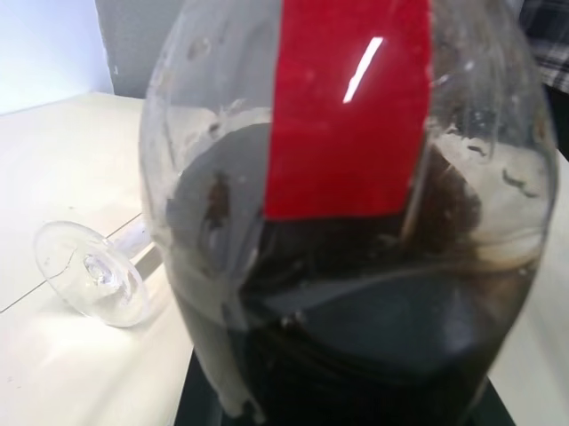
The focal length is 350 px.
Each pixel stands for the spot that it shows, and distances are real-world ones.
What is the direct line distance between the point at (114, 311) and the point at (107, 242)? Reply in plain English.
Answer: A straight line from the point at (114, 311) to the point at (107, 242) would be 2.2 inches long.
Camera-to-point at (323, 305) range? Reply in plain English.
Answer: The camera sees the point at (323, 305) at a depth of 4.1 inches.
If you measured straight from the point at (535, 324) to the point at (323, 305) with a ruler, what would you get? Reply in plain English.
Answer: Straight-line distance, the point at (535, 324) to the point at (323, 305): 7.5 inches.
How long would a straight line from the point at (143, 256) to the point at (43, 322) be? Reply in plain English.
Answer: The point at (43, 322) lies at a distance from the point at (143, 256) of about 2.8 inches.
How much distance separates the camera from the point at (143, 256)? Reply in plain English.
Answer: The point at (143, 256) lies at roughly 10.1 inches from the camera.
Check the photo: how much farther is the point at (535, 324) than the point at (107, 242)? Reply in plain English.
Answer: The point at (535, 324) is more remote from the camera than the point at (107, 242) by 1.4 inches.
